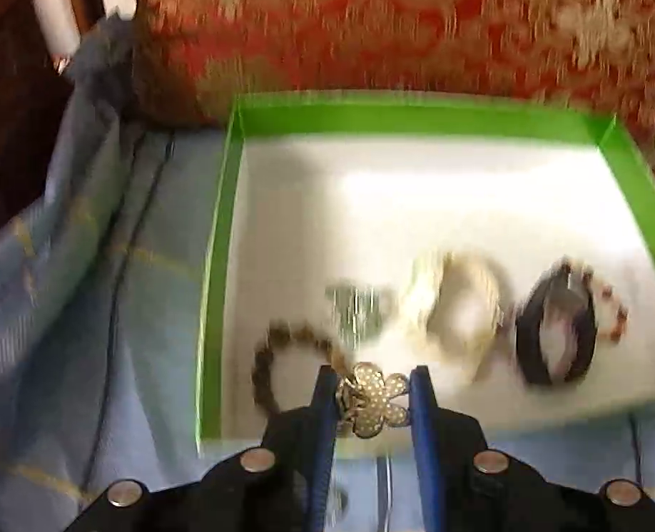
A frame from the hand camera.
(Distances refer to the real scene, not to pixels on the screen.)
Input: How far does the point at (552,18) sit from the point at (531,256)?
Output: 16.1 centimeters
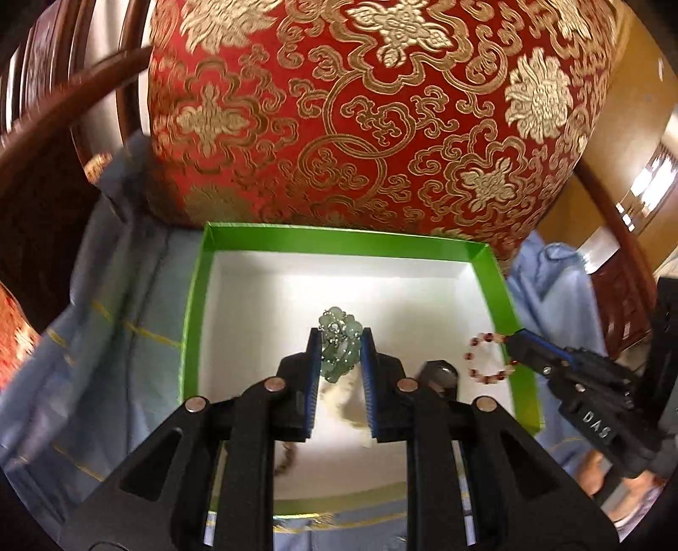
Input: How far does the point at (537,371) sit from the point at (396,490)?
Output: 15.3 centimeters
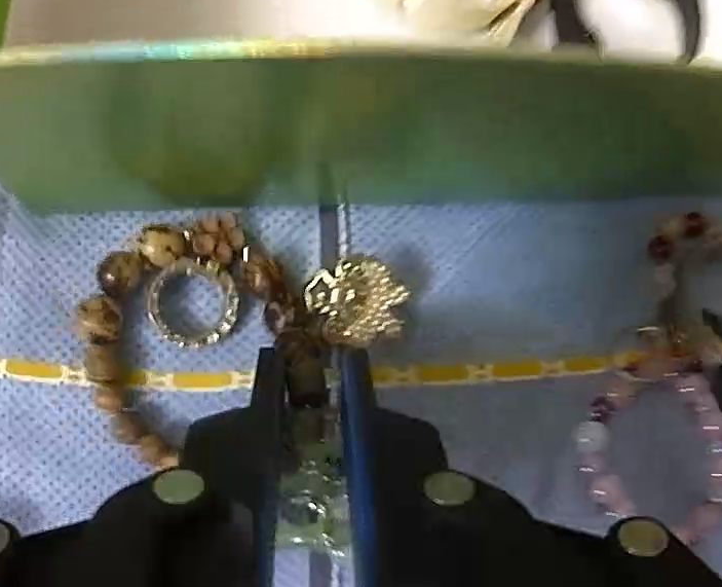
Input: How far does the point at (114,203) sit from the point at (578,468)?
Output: 13.6 centimeters
